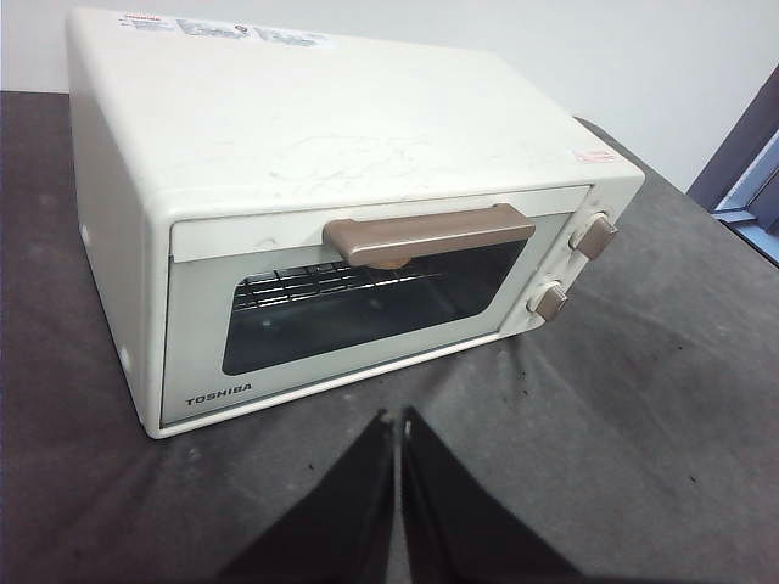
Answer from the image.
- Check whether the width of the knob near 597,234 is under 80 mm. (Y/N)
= Y
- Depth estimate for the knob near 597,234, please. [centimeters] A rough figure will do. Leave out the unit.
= 43
